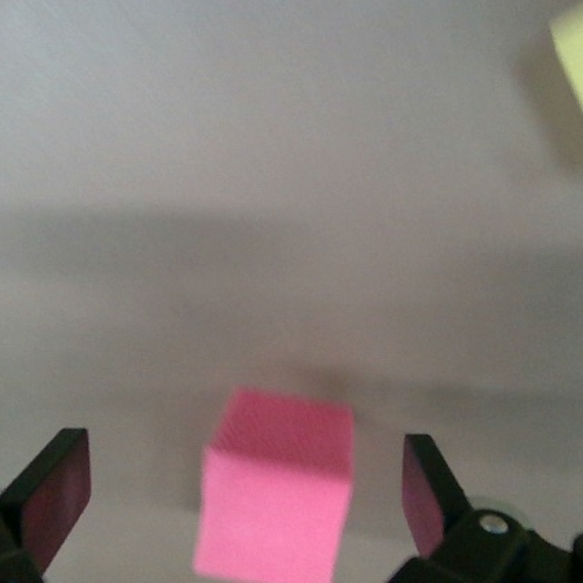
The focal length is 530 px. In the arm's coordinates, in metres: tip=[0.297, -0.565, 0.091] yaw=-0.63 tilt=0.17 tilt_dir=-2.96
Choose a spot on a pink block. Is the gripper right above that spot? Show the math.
Pink block: pixel (277, 502)
Spot straight below the gripper: (283, 343)
Offset right in the image ≈ 0.003 m
Offset up in the image ≈ -0.043 m
Image right, in the arm's axes = (cos(yaw), sin(yaw)) = (cos(-0.63), sin(-0.63)) = (0.808, -0.589)
Image up, in the arm's axes = (-sin(yaw), cos(yaw)) = (0.589, 0.808)
Move = offset right × image right + offset up × image up = 0.003 × (0.808, -0.589) + (-0.043) × (0.589, 0.808) = (-0.023, -0.037) m
New position = tip + move = (0.297, -0.565) + (-0.023, -0.037) = (0.274, -0.602) m
Distance to move = √((-0.023)² + (-0.037)²) = 0.044 m
Lined up (within 0.02 m)? 0.044 ≥ 0.02, so no
